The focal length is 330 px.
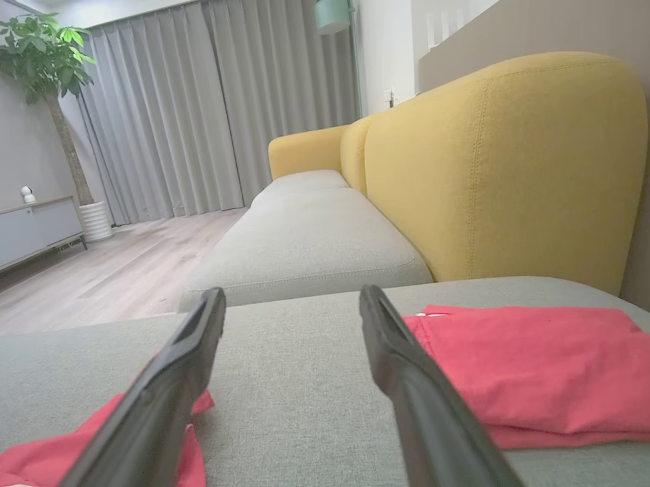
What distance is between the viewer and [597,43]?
679 millimetres

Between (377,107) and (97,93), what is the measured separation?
3.096m

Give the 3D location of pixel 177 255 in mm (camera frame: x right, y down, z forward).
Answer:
(-1039, 80, 2256)

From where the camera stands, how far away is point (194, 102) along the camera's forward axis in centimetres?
364.8

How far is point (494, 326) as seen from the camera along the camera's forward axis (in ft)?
1.049

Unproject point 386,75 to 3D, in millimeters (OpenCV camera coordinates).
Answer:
(414, -1147, 2421)

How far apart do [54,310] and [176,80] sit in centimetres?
293.2

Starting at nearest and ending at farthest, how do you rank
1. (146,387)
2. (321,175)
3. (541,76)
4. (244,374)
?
(146,387) → (244,374) → (541,76) → (321,175)

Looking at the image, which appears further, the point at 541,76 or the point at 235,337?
the point at 541,76

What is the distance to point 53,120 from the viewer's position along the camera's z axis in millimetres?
3055

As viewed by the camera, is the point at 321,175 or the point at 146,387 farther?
the point at 321,175

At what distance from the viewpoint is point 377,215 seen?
1.068 m

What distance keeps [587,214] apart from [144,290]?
177.5 centimetres

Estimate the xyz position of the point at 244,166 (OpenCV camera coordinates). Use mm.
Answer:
(-945, -892, 3873)

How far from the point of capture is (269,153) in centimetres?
301.6

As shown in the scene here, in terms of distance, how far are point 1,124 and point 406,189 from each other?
3.386 m

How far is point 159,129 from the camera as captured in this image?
3.707 metres

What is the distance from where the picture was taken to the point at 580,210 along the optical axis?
0.593 meters

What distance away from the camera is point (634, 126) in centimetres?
56.6

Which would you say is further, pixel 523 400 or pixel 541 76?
pixel 541 76

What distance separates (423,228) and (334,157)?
2260 mm

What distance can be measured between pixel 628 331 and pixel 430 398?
1.151ft

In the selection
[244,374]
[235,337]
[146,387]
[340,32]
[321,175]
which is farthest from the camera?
[340,32]
